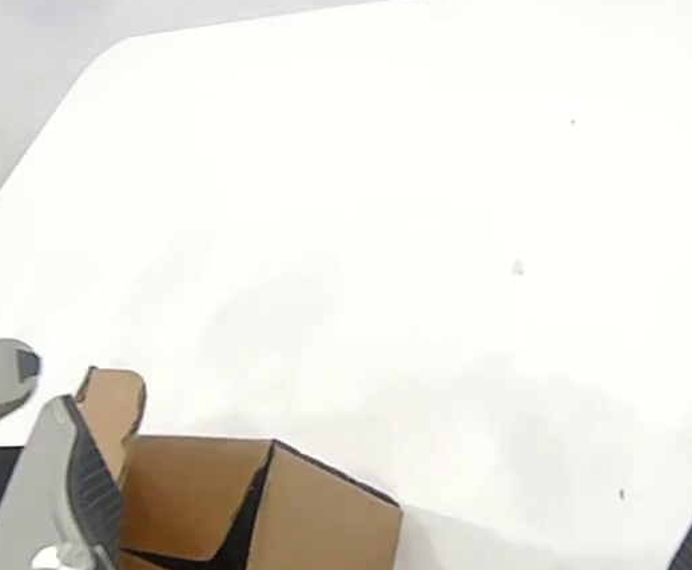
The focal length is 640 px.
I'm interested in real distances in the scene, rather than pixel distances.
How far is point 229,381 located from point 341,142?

15.6 centimeters

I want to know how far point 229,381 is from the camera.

32.4 centimeters

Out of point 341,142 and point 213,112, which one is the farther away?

point 213,112

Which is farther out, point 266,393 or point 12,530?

point 266,393

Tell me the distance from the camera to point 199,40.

55.1 centimeters

